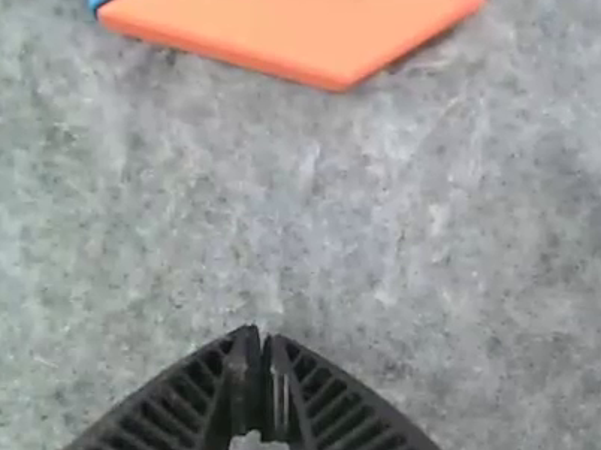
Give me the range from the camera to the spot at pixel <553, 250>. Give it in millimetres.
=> 150
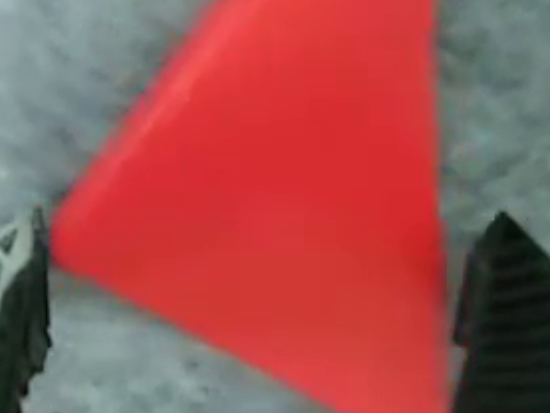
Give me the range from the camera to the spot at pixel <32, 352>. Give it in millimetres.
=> 100
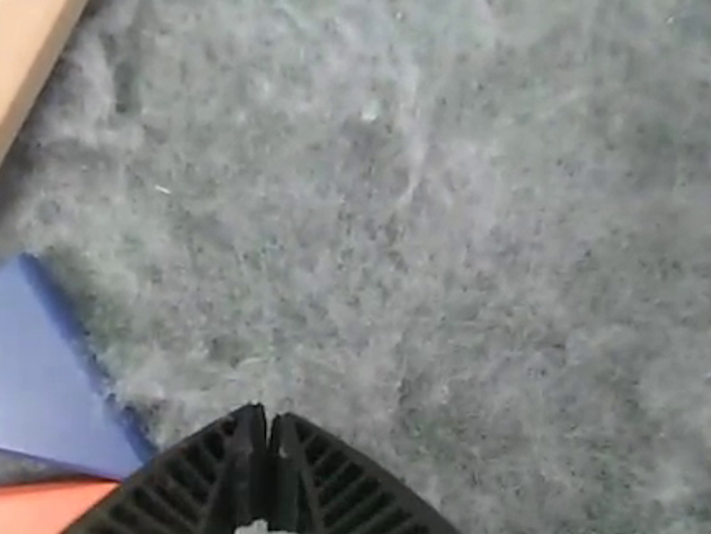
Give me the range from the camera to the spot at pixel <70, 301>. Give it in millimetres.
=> 138
